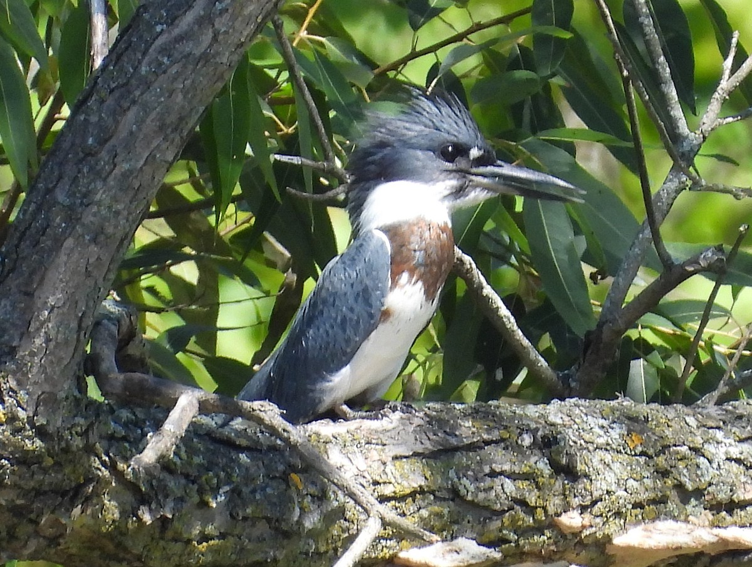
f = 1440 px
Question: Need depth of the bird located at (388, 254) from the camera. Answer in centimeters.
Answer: Its depth is about 83.3 centimeters.

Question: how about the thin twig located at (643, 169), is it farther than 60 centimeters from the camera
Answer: Yes.

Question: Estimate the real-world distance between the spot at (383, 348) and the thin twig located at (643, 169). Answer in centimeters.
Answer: Around 18.2 centimeters.

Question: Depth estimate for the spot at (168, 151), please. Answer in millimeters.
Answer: The camera is 563 millimeters from the spot at (168, 151).

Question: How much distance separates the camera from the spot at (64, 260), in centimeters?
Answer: About 55.7 centimeters from the camera.

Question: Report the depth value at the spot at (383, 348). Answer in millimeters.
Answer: Around 829 millimeters.

